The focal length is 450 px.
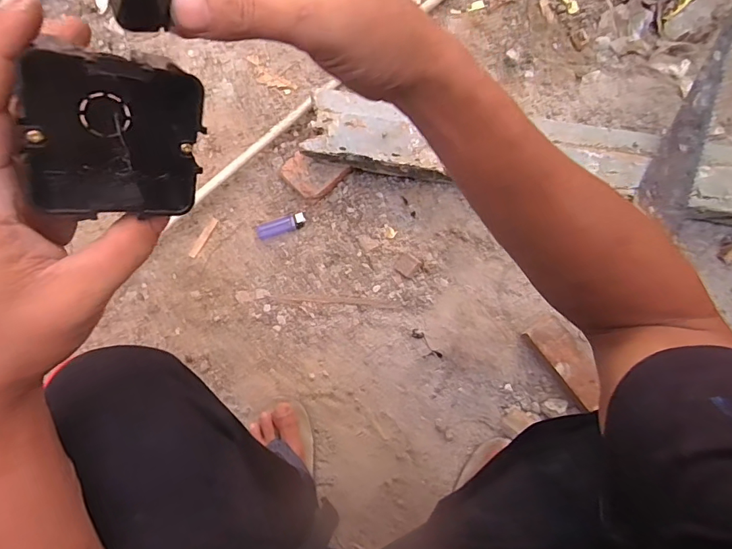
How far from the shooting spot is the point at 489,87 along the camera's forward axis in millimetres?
245

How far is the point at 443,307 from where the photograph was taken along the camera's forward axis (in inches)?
27.49

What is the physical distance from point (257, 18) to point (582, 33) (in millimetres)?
820

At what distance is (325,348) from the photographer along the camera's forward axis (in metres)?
0.709

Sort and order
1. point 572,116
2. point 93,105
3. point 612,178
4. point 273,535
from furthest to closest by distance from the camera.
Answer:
point 572,116
point 612,178
point 273,535
point 93,105

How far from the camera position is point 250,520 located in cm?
35.8

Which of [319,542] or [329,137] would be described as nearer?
[319,542]

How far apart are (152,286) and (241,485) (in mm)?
488

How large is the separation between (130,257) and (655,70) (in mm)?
908

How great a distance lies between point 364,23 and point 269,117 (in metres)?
0.635

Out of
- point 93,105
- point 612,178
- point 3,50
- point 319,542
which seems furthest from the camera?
point 612,178

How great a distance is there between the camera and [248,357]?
715 millimetres

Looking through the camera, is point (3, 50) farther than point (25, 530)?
No

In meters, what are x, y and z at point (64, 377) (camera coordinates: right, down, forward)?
(-0.207, 0.071, 0.313)

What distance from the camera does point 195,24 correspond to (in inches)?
7.46

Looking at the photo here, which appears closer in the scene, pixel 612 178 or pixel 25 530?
pixel 25 530

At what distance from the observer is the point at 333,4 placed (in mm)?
192

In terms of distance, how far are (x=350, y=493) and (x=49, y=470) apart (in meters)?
0.503

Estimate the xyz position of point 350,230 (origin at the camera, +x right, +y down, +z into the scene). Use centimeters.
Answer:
(-2.6, -7.2, 74.2)

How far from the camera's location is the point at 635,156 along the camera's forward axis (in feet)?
2.182

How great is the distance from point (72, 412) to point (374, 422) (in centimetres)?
46.4

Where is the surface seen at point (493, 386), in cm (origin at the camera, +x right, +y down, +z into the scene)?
(18.9, 16.6, 67.7)

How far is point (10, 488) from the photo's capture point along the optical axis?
0.224 m
